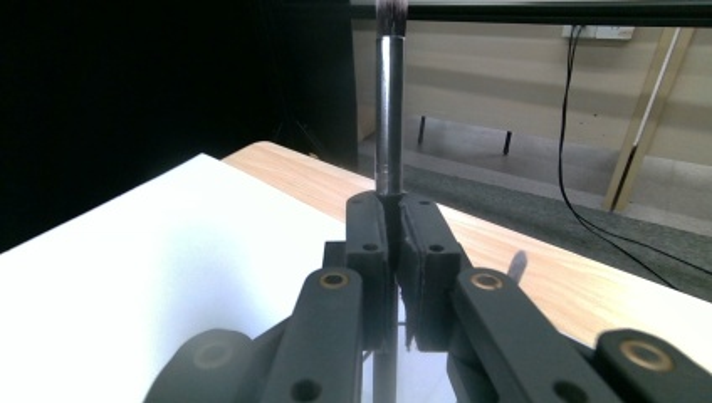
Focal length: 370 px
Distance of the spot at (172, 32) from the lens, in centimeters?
Roughly 104.9 cm
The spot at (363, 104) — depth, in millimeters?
Roughly 1727 mm
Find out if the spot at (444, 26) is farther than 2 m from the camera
No
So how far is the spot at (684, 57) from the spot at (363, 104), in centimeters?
Roughly 113.3 cm
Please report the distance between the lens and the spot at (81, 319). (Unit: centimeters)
Roughly 31.0 cm
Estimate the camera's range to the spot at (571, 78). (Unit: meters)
Roughly 1.137 m
